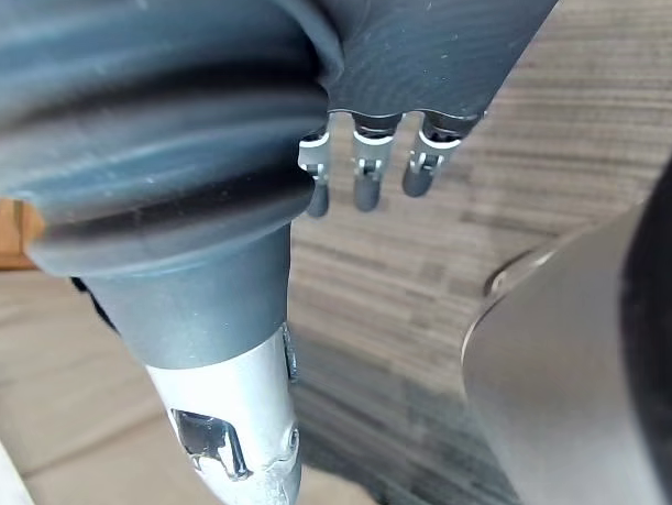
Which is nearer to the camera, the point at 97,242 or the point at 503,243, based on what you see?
the point at 97,242

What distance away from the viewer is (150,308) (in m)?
0.062

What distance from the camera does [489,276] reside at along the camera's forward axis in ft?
1.815

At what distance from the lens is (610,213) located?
0.478 metres

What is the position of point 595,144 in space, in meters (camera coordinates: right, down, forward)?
(0.372, -0.154, 0.489)

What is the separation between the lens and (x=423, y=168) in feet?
0.570

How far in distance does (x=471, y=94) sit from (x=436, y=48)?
0.024 m

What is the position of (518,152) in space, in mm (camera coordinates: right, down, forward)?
(287, -157, 537)

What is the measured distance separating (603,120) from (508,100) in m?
0.132

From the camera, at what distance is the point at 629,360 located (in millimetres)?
94

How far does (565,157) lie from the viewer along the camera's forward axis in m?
0.506

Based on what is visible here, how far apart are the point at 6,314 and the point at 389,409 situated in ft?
2.637

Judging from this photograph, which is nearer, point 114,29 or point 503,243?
point 114,29

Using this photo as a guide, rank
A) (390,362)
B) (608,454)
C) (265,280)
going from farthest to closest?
(390,362)
(608,454)
(265,280)

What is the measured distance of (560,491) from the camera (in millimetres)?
104

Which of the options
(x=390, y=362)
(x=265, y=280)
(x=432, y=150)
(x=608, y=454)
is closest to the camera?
(x=265, y=280)

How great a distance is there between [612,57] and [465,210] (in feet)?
0.919

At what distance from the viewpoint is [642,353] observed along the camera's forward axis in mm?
92

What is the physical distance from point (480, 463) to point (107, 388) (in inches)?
24.21

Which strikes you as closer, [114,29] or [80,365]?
[114,29]

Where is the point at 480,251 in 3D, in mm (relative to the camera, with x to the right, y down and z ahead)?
(239, -1, 560)

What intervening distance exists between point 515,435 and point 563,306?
0.053m

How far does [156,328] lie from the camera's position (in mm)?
64
